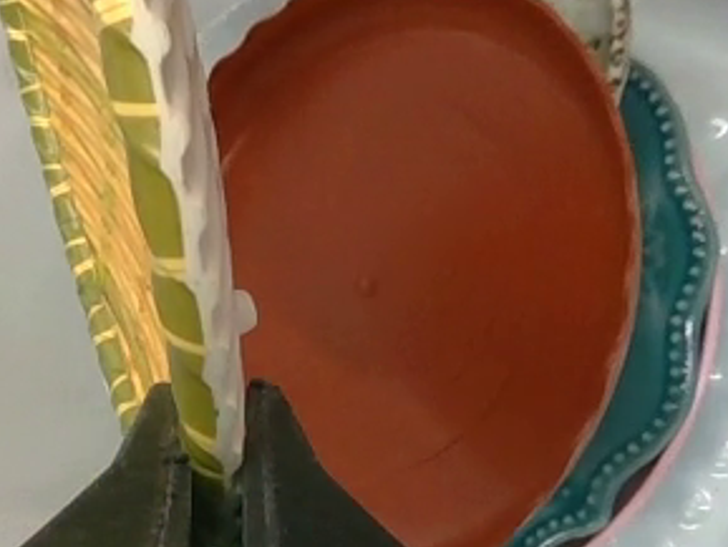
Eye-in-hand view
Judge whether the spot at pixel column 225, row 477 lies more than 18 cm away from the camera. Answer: nope
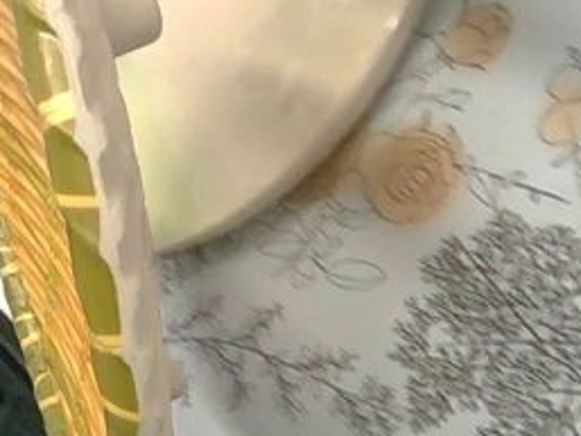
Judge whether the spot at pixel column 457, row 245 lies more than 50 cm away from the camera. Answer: nope
